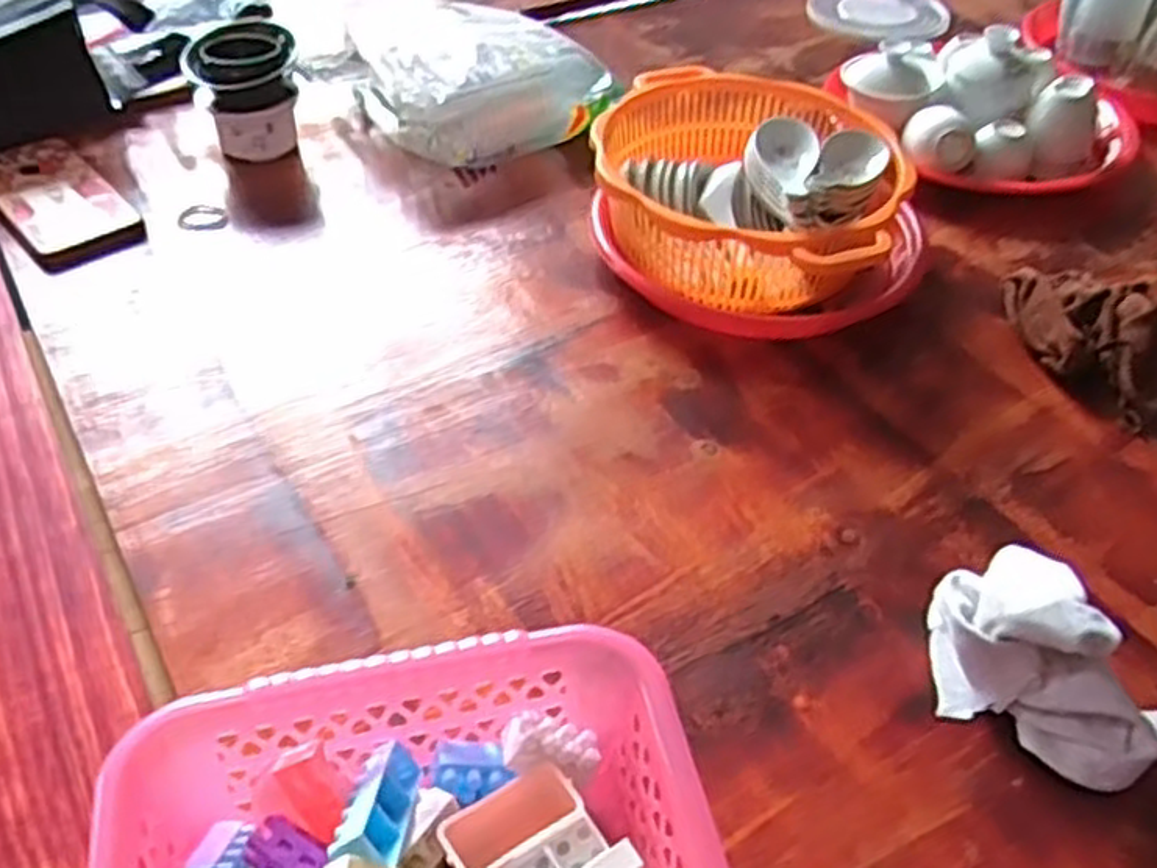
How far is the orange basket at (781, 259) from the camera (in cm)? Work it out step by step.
Opposite edges: (595, 182), (916, 182)
Actual size ≈ 23.1 cm
Size in the image = 916 − 595 = 321 px
Focal length ≈ 1020 px
Distance from the camera = focal length × actual size ÷ size in the image = 1020 × 23.1 ÷ 321 = 73.4 cm
